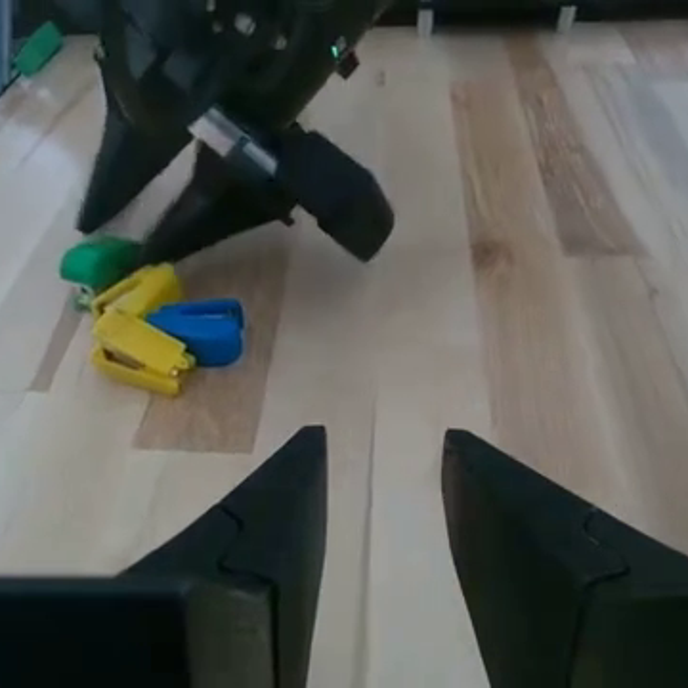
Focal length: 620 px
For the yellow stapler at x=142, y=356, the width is 3 cm.
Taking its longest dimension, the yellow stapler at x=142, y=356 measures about 4 cm.
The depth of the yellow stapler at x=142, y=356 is 24 cm.
